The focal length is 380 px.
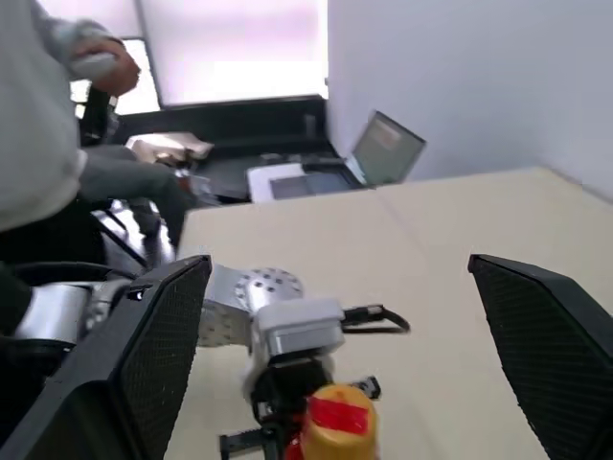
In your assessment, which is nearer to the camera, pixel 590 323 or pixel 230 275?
pixel 590 323

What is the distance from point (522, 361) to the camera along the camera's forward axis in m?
0.080

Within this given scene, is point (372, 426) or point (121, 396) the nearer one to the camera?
point (121, 396)

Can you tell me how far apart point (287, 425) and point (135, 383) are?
0.180 meters

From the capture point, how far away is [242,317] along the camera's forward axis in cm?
28.0

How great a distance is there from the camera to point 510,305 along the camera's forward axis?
3.35 inches

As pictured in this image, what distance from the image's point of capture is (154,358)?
6.8cm

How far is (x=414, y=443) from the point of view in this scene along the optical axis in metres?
0.326

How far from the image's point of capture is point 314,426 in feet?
0.503

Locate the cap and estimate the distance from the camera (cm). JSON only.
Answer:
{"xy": [338, 422], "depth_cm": 15.2}

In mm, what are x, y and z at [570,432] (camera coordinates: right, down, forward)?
(47, 36, 66)

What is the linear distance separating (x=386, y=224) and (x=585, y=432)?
0.615 metres

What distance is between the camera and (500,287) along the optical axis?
0.294ft

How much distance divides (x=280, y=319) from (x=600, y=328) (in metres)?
0.157

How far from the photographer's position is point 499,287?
0.090 meters

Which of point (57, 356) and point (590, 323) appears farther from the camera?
point (57, 356)

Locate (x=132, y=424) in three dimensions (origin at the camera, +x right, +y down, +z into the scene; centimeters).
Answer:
(-2.7, 3.1, 6.0)

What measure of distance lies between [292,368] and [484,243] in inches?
18.95
